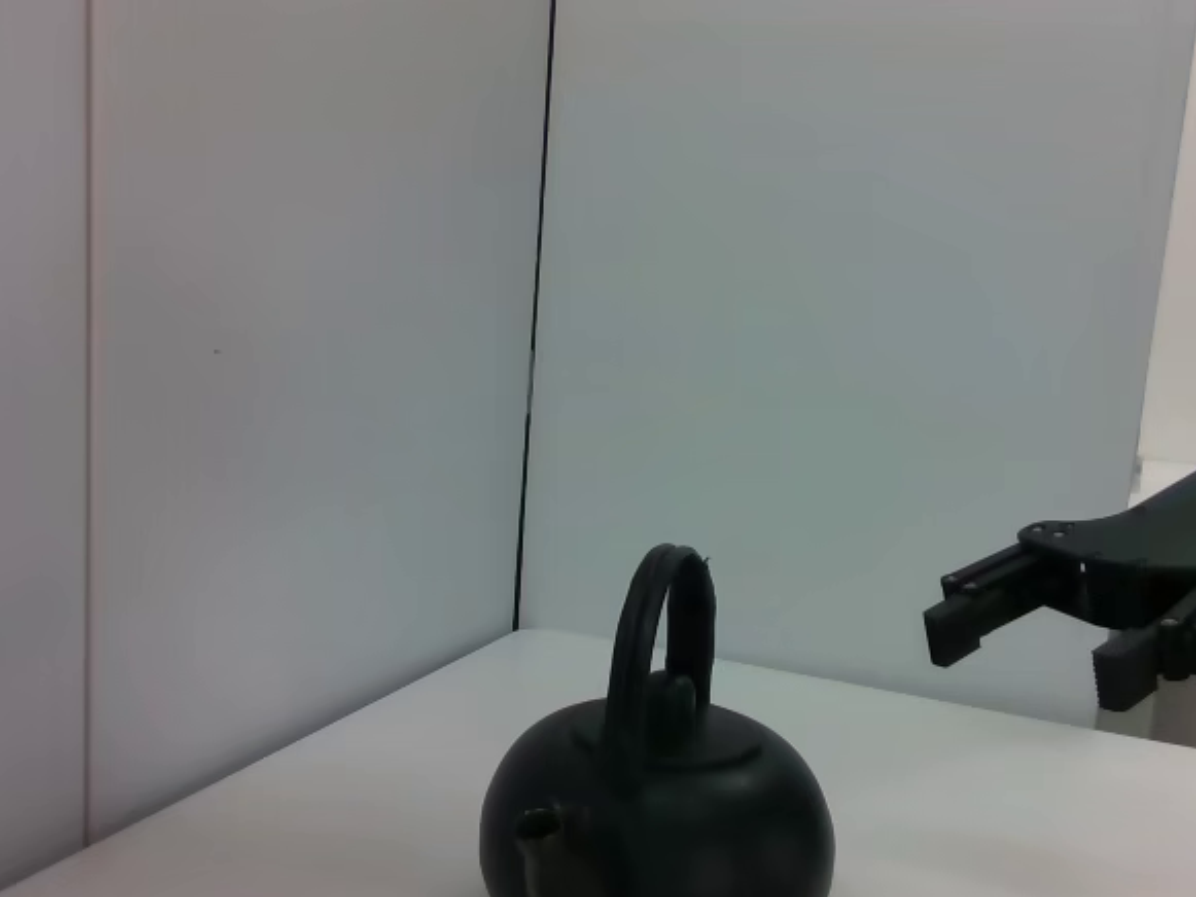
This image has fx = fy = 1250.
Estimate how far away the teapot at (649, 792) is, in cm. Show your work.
Physical size ~ 12.1 cm
Opposite edges: (484, 876), (773, 731)
Apparent size = sqrt((773 - 484)**2 + (876 - 731)**2) = 323 px
Distance = focal length * physical size / apparent size = 1250 * 12.1 / 323 = 46.8 cm
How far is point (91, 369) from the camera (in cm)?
51.2
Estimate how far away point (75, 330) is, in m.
0.501
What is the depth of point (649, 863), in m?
0.427
